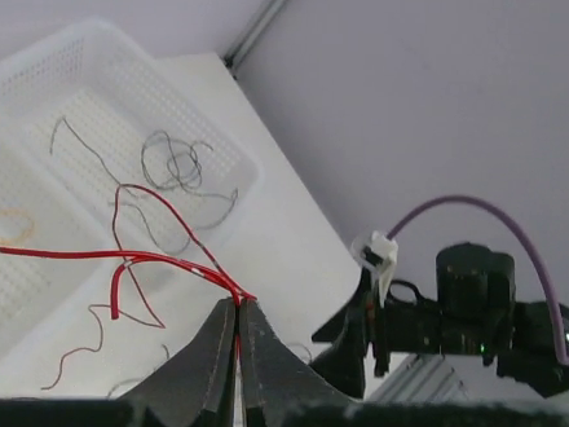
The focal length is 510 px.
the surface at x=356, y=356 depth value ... 520 mm.
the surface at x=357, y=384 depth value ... 530 mm.
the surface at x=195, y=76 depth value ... 982 mm.
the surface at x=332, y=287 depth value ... 904 mm.
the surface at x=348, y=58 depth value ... 962 mm.
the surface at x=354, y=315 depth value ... 519 mm.
